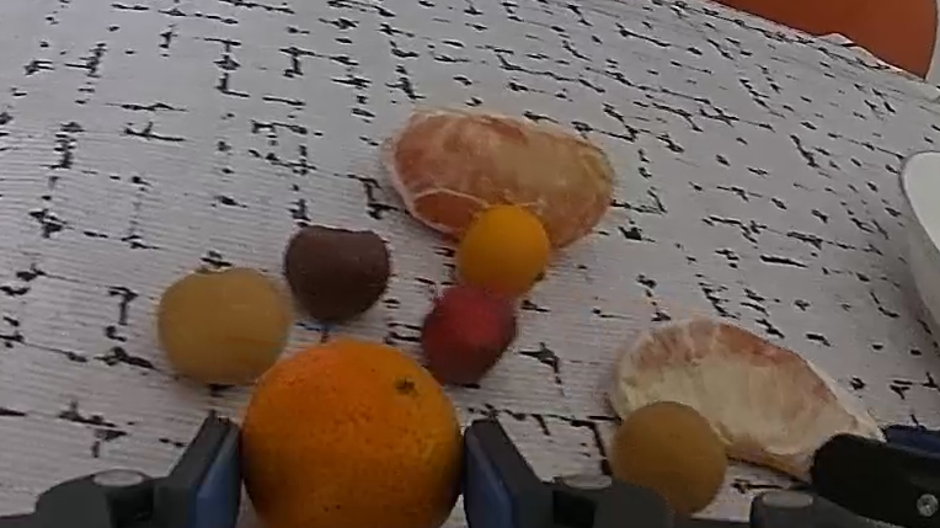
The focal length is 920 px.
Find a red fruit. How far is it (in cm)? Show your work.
Location: (471, 326)
Edges: (430, 312), (499, 356)
Apparent size = √((499 − 430)² + (356 − 312)²) = 82 px
Physical size ≈ 1.9 cm
Depth = focal length × physical size ÷ apparent size = 920 × 1.9 ÷ 82 = 21.3 cm
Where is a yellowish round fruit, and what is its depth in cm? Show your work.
Location: (505, 249)
Edges: (463, 235), (548, 263)
Apparent size = √((548 − 463)² + (263 − 235)²) = 89 px
Physical size ≈ 2.4 cm
Depth = focal length × physical size ÷ apparent size = 920 × 2.4 ÷ 89 = 24.8 cm
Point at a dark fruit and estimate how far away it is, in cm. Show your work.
Location: (341, 271)
Edges: (284, 270), (387, 281)
Apparent size = √((387 − 284)² + (281 − 270)²) = 104 px
Physical size ≈ 2.5 cm
Depth = focal length × physical size ÷ apparent size = 920 × 2.5 ÷ 104 = 22.1 cm
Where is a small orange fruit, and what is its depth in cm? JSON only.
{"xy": [348, 432], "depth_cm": 13.8}
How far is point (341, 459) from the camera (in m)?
0.136
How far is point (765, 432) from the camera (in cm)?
21.2
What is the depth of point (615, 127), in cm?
34.5
